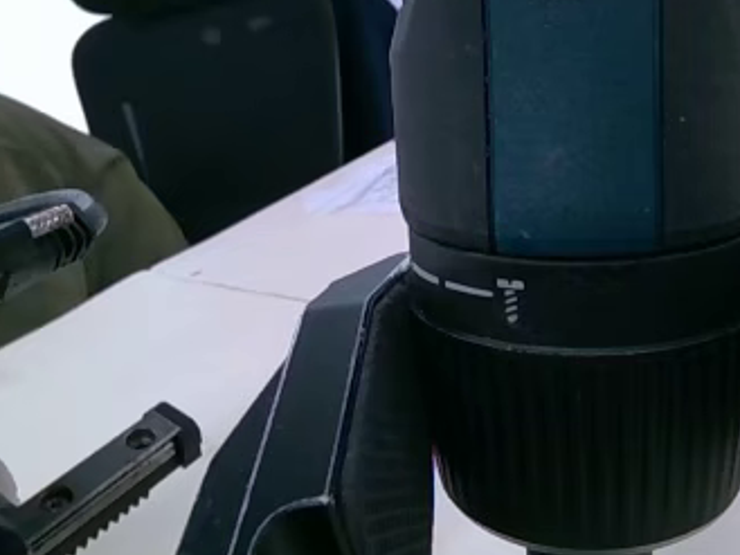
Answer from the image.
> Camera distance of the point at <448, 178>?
79 mm
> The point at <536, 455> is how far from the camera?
85 mm
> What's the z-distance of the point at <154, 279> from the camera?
710 mm
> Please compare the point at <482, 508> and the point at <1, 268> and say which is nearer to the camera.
the point at <482, 508>
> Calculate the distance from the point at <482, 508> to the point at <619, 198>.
37 mm
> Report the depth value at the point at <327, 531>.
64 mm
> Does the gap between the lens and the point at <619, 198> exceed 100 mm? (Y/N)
N
